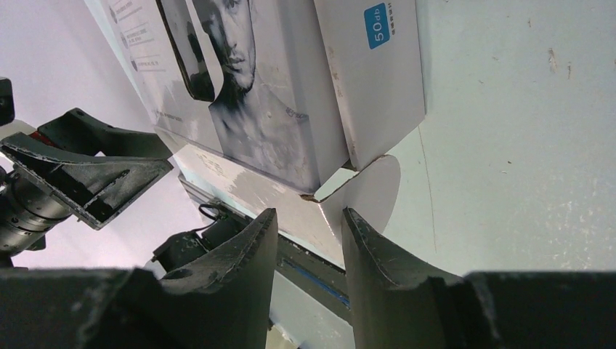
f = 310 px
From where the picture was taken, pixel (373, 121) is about 14.2 cm away.
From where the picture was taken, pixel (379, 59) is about 13.5 cm away.
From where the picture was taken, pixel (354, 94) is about 12.9 cm away.
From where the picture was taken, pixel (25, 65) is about 60.0 cm away.
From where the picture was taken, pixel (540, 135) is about 13.8 cm away.
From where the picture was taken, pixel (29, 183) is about 28.6 cm away.
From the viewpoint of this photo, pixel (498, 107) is 14.5 cm away.
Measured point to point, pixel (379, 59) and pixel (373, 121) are 2.7 cm apart.
